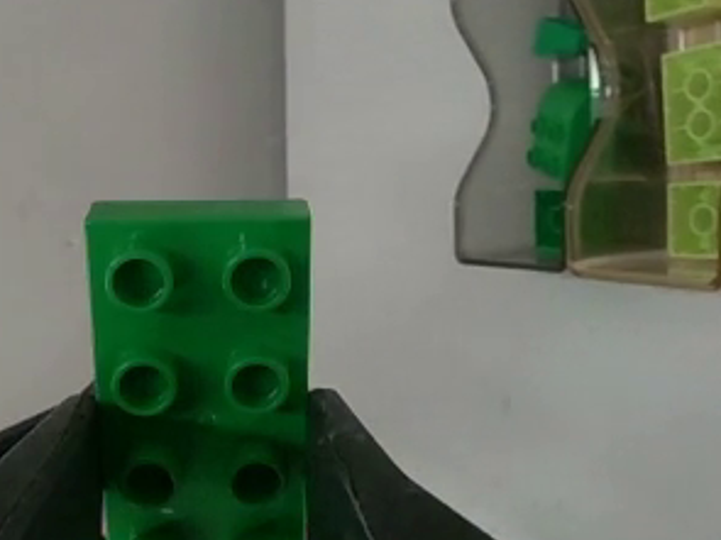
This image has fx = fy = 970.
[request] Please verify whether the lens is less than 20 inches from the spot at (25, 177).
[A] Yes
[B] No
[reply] B
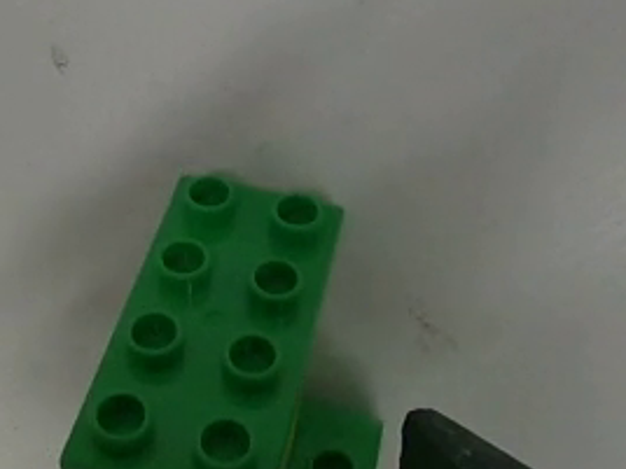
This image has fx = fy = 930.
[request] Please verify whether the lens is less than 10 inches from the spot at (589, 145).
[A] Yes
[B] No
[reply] A
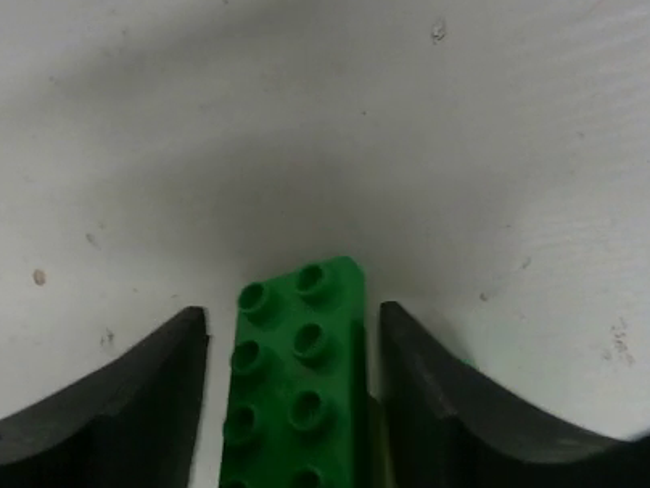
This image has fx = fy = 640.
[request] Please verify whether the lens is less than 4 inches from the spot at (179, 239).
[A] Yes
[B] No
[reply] B
